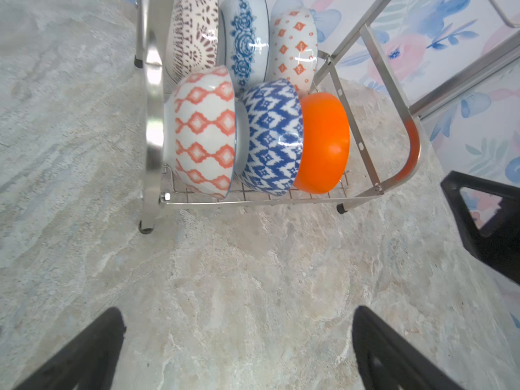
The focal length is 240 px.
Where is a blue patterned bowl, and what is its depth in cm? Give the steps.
Location: (270, 100)
Opposite edges: (249, 137), (303, 138)
Apparent span = sqrt((303 - 249)^2 + (138 - 137)^2) = 54 px
True span ≈ 4.7 cm
Depth = focal length * true span / apparent span = 240 * 4.7 / 54 = 20.9 cm
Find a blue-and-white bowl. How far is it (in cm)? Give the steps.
Location: (244, 21)
Opposite edges: (225, 42), (268, 37)
Apparent span = sqrt((268 - 225)^2 + (42 - 37)^2) = 43 px
True span ≈ 4.6 cm
Depth = focal length * true span / apparent span = 240 * 4.6 / 43 = 25.7 cm
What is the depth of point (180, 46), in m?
0.235
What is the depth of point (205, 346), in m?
0.243
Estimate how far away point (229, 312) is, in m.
0.265
